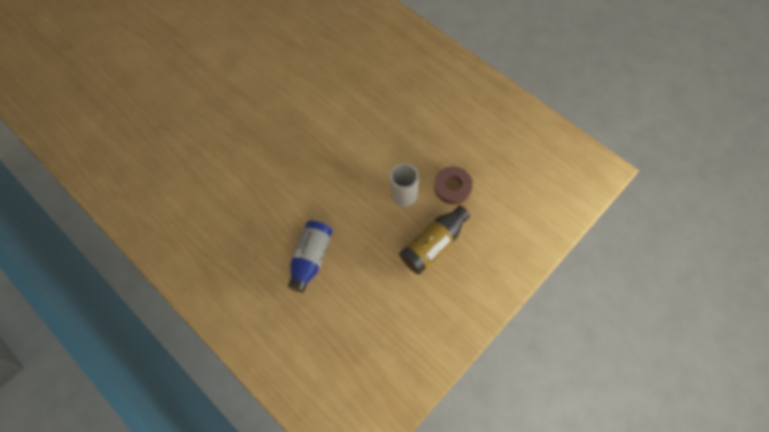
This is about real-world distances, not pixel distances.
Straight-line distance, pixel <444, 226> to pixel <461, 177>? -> 0.122 m
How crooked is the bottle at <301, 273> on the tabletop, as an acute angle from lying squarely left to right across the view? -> 73 degrees
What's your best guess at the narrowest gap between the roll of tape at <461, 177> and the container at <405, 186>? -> 0.032 m
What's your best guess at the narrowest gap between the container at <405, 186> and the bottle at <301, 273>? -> 0.124 m
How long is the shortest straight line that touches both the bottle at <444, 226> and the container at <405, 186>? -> 0.057 m
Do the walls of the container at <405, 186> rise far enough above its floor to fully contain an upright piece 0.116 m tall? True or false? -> false
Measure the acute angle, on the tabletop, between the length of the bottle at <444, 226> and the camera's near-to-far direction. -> 49 degrees
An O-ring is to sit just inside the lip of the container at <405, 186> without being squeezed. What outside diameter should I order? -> 0.043 m
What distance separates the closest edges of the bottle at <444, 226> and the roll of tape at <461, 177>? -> 0.015 m
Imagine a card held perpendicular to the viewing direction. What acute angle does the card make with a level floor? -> 24 degrees
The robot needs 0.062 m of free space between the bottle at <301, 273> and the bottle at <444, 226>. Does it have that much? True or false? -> true
